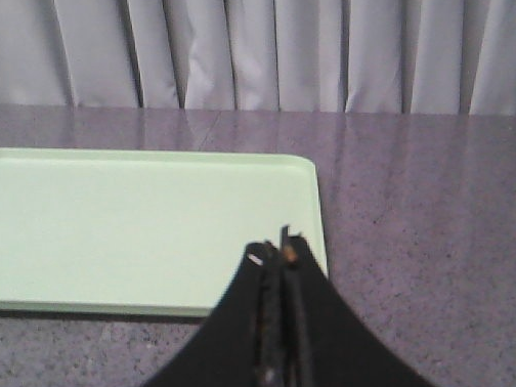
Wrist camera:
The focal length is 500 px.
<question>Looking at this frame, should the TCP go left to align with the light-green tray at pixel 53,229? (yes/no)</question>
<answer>Yes.</answer>
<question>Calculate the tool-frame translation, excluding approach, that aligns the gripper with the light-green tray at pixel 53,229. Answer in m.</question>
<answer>0.180 meters to the left; 0.143 meters down.</answer>
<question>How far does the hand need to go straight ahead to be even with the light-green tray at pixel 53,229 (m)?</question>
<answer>About 0.264 meters.</answer>
